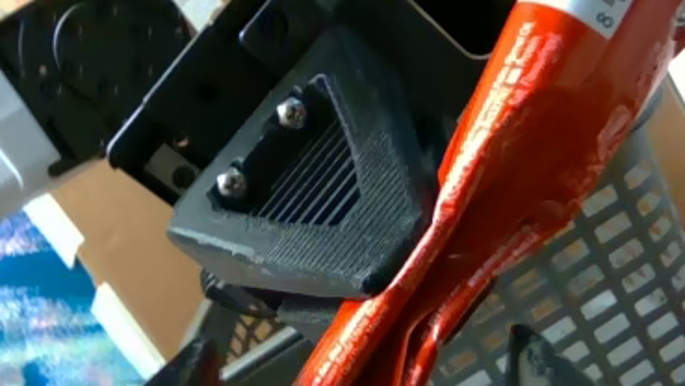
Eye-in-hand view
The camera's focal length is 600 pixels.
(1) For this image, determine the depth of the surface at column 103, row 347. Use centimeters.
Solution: ~82.6cm
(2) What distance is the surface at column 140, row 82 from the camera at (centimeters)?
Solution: ~21.0cm
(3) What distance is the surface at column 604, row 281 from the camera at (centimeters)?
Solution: ~43.4cm
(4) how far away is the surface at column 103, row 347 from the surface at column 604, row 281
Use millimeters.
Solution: ~661mm
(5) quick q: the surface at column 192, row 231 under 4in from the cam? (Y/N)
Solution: N
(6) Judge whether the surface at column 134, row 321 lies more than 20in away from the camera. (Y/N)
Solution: Y
